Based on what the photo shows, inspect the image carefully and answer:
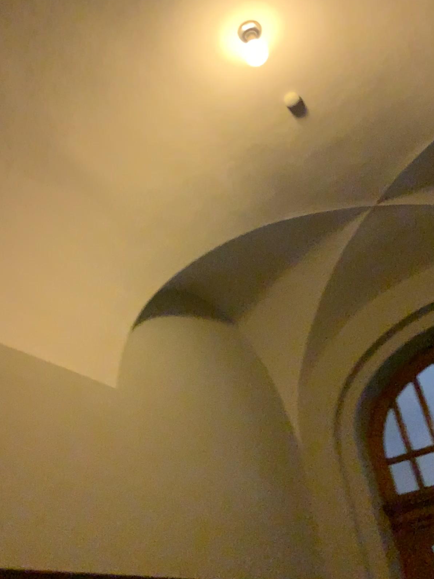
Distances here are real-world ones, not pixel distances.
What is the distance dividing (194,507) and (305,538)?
60.5 inches

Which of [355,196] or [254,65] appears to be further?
[355,196]

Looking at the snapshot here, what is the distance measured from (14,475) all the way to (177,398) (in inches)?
65.7

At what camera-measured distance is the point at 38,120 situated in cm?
319

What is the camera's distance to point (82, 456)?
3.24 m

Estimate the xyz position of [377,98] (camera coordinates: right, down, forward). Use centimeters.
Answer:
(102, -122, 371)

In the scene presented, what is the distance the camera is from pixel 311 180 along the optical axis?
4342 millimetres

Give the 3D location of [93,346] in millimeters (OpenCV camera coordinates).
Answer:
(-777, 359, 3675)

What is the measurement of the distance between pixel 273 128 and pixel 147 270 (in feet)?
4.24

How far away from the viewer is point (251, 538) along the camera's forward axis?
4.36 meters

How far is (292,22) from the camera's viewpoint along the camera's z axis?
10.7 feet

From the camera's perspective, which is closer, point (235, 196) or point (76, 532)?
point (76, 532)

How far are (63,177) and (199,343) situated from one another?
2069 mm

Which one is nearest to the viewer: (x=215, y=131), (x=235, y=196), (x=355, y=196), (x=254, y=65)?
(x=254, y=65)

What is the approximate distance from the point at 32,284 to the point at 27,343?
35 cm

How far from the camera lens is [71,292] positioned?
3585mm

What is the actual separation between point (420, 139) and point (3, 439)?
3.23 m

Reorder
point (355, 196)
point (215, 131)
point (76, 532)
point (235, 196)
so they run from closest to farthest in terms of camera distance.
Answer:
point (76, 532) → point (215, 131) → point (235, 196) → point (355, 196)

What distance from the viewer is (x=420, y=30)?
10.5ft

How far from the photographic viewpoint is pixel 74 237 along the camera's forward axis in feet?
11.8

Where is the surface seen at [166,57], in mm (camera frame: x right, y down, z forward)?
(-285, -1316, 3310)

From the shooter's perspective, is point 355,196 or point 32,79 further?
point 355,196

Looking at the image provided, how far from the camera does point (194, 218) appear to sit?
4.19 meters
